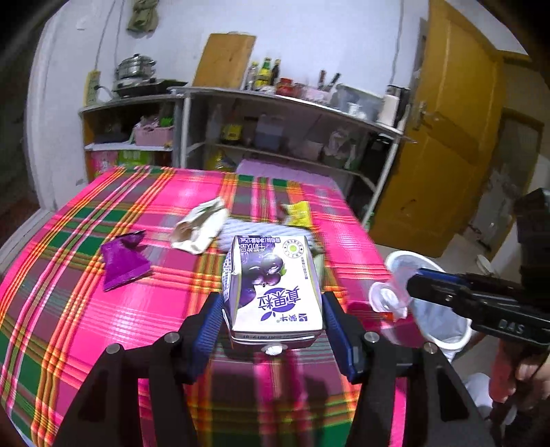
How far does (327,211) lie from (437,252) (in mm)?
1547

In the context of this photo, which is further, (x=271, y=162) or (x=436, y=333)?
(x=271, y=162)

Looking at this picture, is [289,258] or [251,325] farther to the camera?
[289,258]

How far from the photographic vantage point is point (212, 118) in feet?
3.425

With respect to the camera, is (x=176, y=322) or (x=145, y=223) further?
(x=145, y=223)

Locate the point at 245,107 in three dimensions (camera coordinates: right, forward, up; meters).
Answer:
(-0.157, 1.061, 0.779)

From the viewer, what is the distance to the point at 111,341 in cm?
13.3

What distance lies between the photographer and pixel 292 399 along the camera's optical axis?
0.442 feet

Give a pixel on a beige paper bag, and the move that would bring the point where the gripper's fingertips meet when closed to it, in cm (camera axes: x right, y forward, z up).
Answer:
[201, 229], offset (-9.2, 13.3, 4.9)

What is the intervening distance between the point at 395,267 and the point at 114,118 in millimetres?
1502

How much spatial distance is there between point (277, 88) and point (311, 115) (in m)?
0.296

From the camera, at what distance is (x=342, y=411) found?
0.127 metres

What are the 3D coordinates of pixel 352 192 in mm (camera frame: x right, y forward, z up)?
(553, 1361, 329)

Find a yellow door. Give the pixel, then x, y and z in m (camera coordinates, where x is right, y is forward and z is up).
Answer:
(443, 155), at (1.059, 0.905, 0.527)

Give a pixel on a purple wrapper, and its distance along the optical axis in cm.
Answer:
(122,261), 18.2 cm

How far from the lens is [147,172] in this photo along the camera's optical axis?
414 mm

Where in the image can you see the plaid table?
(86, 275)

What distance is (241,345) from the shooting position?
0.106 meters

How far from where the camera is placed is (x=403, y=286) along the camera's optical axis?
0.512ft

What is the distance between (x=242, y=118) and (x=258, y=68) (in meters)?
0.354

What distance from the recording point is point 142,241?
9.56 inches

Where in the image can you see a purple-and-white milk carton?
(273, 285)
